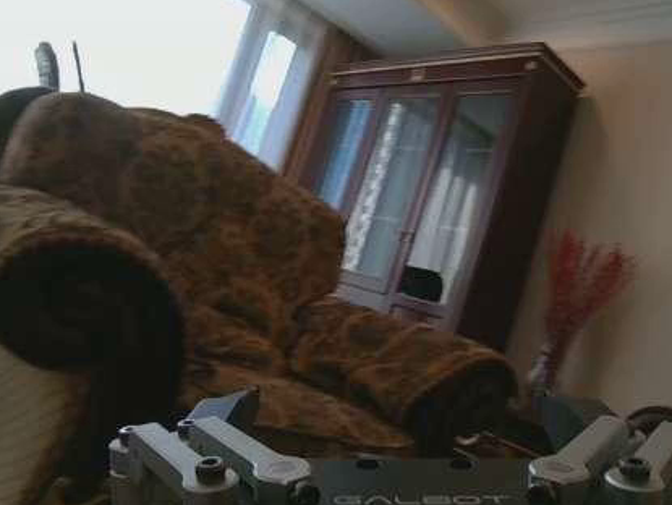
Estimate how far from the lens the point at [97, 413] is.
0.94 m
In this picture, how far from the camera is the point at [408, 285]?
3.11 m
Along the viewing direction, how far away is the point at [530, 185]?
2.98 m
Which has the larger distance to the camera, the point at [449, 271] or the point at [199, 356]?
the point at [449, 271]
What's the z-distance of the point at [212, 44] from the camera?
3.70 m
Please compute the straight-line distance between the point at [199, 356] and the point at [212, 44].
2.76 m
how about the point at [146, 7], is it farther than 2.2 m from the camera
yes
